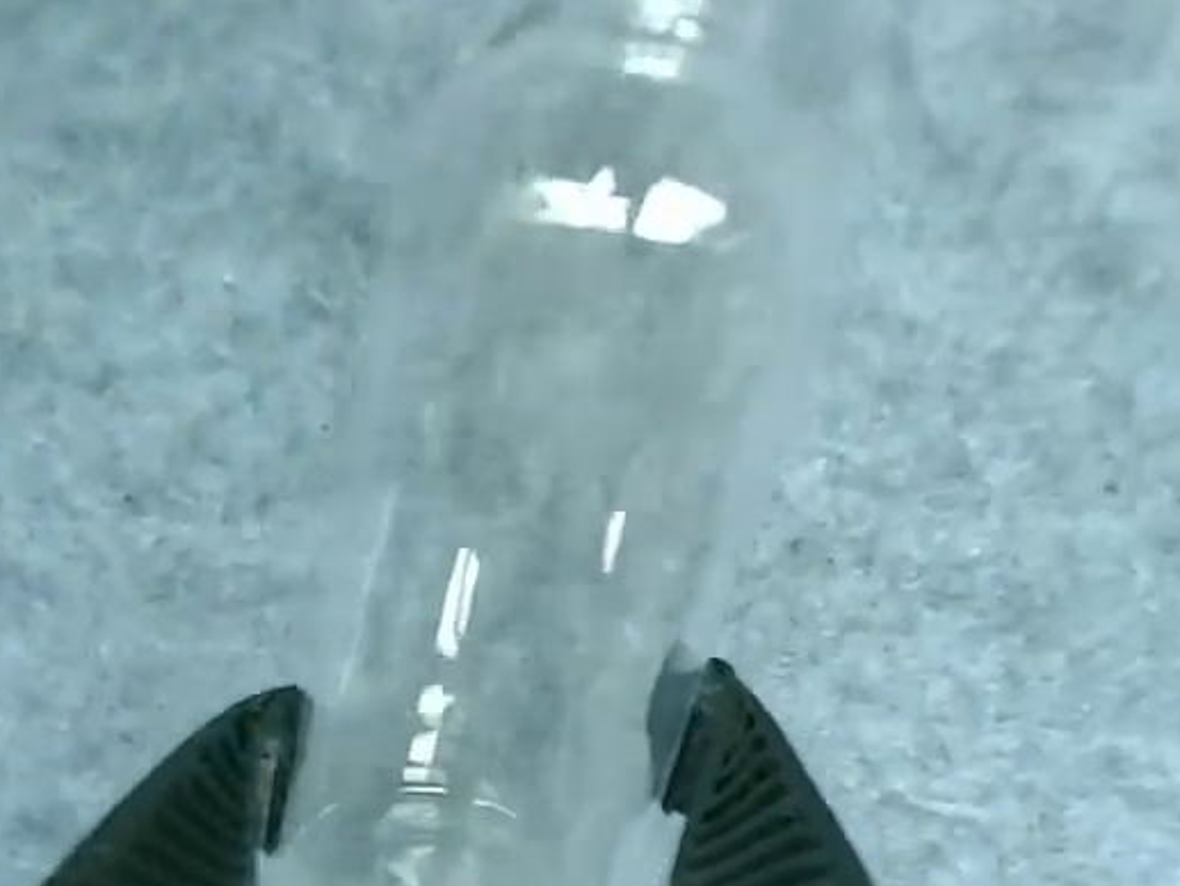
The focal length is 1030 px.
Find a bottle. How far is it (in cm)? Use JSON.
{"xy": [599, 311], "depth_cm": 11.8}
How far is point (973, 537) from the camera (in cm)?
12.8
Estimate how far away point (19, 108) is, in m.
0.112
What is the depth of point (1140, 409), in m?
0.120
